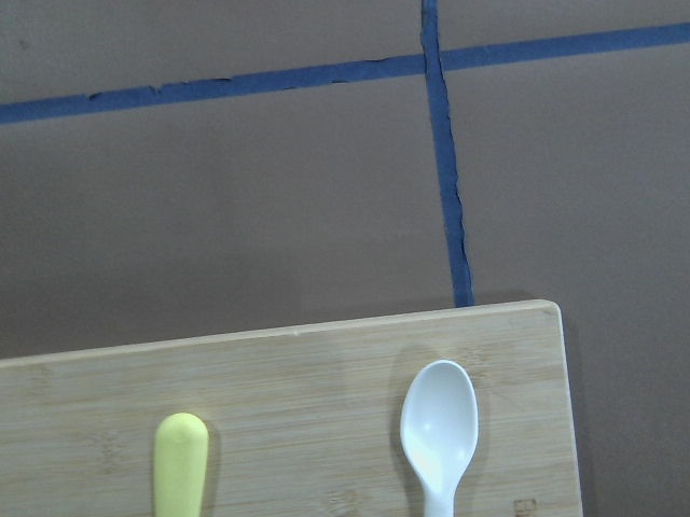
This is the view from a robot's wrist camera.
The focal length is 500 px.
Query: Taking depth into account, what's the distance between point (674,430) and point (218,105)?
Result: 27.1 centimetres.
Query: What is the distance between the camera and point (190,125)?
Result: 24.3 centimetres.
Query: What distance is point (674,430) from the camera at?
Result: 24.0 centimetres.
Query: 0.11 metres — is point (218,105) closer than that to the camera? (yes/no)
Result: No.
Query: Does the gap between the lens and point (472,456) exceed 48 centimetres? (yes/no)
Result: No.
